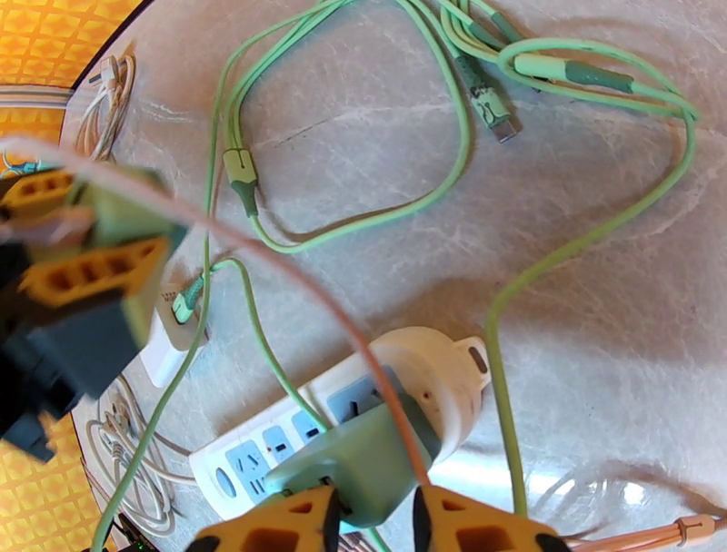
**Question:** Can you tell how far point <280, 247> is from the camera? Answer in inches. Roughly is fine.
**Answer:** 7 in

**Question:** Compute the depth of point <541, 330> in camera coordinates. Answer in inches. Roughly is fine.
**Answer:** 5 in

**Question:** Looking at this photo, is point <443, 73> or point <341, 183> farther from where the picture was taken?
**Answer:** point <341, 183>

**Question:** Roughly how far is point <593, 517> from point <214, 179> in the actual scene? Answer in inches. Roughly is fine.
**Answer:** 11 in

